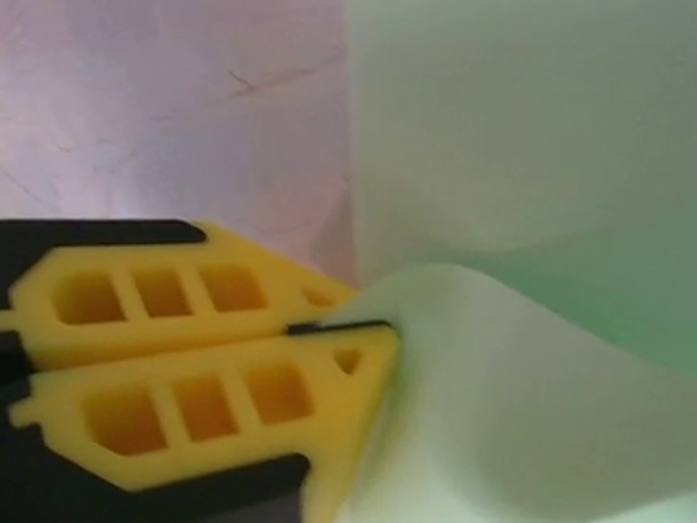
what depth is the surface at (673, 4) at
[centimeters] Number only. 8.9
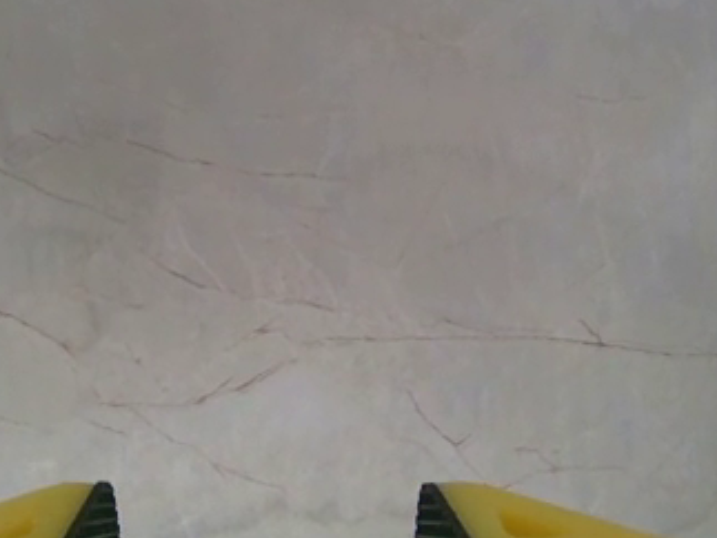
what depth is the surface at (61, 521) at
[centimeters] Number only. 7.8
